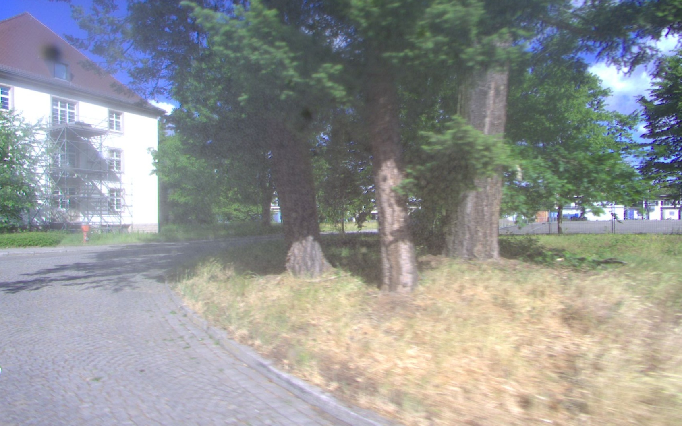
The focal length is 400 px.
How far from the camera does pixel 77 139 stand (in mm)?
34248

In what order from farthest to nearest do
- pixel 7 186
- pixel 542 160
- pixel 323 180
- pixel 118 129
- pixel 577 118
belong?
pixel 118 129 → pixel 7 186 → pixel 323 180 → pixel 577 118 → pixel 542 160

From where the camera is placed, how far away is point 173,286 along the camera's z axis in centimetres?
883

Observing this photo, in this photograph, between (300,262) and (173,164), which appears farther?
(173,164)

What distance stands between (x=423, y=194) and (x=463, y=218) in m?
2.23

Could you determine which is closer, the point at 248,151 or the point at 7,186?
the point at 248,151

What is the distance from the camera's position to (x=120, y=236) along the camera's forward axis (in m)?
25.9

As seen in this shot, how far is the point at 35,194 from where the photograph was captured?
25889 millimetres

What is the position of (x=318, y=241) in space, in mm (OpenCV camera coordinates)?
(-394, 480, 6977)

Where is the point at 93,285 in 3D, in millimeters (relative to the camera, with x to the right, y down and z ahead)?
(-5832, 1652, 9493)

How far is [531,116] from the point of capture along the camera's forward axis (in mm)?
8934

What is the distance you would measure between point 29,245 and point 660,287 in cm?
2680

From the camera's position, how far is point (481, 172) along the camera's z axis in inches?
192

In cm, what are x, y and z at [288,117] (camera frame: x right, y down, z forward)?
(-69, -122, 529)

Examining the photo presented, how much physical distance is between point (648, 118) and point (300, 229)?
23.4 metres

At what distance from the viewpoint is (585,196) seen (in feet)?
28.3

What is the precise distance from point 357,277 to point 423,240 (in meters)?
6.71

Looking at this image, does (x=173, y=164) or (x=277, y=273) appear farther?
(x=173, y=164)

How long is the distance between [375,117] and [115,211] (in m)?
37.8

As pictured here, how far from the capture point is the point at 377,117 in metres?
5.56

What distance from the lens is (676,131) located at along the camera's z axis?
18.4 m

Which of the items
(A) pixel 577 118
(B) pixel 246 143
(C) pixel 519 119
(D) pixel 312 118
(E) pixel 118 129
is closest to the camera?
(D) pixel 312 118

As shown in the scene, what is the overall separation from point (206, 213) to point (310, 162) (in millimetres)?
49834
